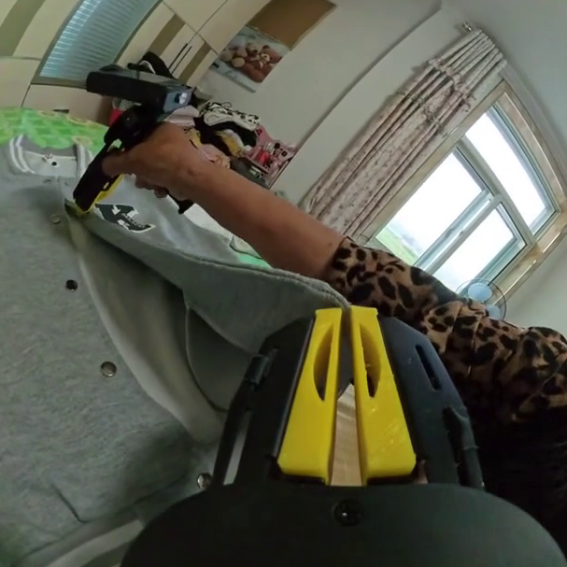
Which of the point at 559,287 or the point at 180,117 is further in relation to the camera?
the point at 559,287

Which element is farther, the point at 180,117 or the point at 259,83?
the point at 259,83

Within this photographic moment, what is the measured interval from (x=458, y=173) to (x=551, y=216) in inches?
62.71

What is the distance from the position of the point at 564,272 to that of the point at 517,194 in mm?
1161

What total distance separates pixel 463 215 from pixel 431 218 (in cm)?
44.6

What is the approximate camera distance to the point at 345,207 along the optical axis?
7.100ft

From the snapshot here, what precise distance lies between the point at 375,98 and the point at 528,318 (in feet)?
9.87

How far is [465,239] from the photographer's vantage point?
8.378 feet

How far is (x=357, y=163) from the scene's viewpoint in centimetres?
201.5

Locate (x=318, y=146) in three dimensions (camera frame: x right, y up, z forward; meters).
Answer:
(0.270, 1.223, 2.162)

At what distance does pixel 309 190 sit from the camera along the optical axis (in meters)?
2.31

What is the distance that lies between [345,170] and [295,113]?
0.73 m

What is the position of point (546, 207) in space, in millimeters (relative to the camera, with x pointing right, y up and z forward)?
(3424, 1167, 2262)

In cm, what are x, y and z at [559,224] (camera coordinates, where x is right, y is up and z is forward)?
(342.1, 89.9, 207.3)

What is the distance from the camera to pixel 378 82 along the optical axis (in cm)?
183.8

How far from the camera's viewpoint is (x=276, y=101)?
2.11 m

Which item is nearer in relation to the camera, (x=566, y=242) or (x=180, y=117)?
(x=180, y=117)

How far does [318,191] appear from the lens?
220.2cm

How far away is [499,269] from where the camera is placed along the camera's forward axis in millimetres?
2660

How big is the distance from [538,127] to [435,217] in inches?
66.33

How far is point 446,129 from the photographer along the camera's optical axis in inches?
71.14
